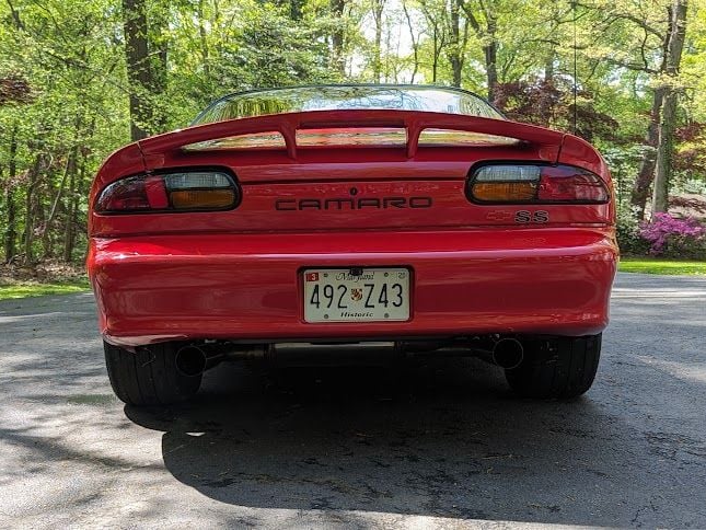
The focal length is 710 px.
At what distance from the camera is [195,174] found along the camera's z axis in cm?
242

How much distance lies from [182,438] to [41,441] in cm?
52

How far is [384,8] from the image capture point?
3389 centimetres

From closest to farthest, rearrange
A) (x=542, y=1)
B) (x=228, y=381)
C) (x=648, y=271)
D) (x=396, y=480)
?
1. (x=396, y=480)
2. (x=228, y=381)
3. (x=648, y=271)
4. (x=542, y=1)

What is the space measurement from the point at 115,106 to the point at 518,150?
14021mm

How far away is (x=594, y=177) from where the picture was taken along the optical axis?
2520mm

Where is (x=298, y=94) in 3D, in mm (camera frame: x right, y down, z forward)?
(-295, -917, 3841)

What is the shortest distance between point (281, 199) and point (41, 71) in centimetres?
1280

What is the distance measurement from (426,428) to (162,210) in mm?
1271

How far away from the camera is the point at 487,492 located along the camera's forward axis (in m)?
2.10

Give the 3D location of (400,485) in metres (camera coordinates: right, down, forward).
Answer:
(0.14, 0.67, 2.16)

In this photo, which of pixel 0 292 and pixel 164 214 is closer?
pixel 164 214

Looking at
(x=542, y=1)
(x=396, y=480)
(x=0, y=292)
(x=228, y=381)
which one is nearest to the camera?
(x=396, y=480)

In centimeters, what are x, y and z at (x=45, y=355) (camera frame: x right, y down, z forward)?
(-190, 56, 438)

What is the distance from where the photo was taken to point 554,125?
23.7 metres

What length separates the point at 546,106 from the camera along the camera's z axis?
76.8 ft

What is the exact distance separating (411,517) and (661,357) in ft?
9.21

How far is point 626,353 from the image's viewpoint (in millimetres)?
4341

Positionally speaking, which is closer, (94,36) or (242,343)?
(242,343)

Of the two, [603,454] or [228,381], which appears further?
[228,381]

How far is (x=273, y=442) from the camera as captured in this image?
257 cm

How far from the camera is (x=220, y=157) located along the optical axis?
95.5 inches

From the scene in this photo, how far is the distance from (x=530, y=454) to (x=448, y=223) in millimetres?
836
